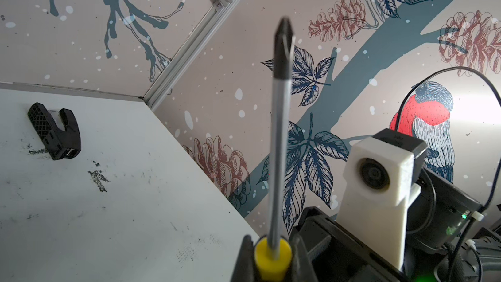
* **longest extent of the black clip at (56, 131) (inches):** 3.5
